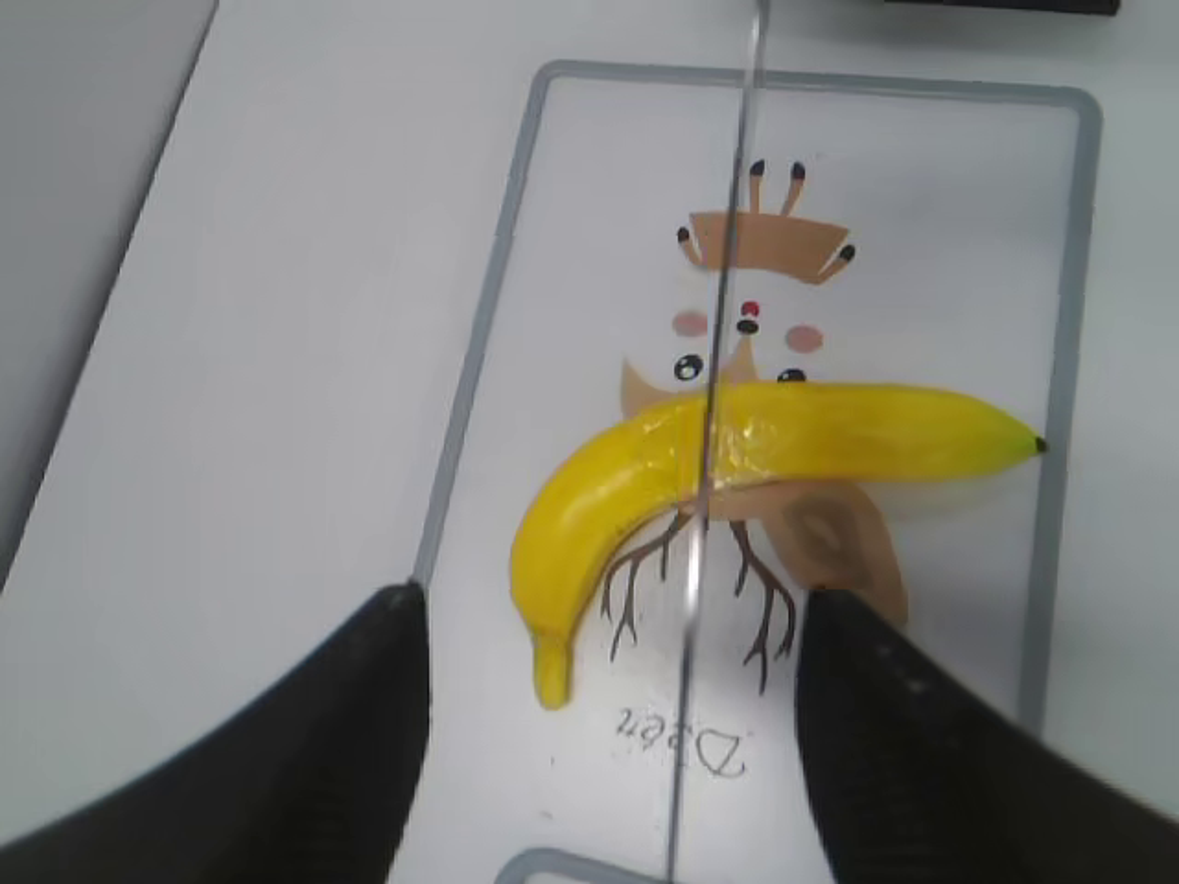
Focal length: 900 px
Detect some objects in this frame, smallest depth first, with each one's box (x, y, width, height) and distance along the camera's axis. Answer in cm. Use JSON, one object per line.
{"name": "yellow banana", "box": [510, 383, 536, 326], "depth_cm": 30.4}
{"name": "white cutting board", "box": [392, 77, 689, 807], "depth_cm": 33.7}

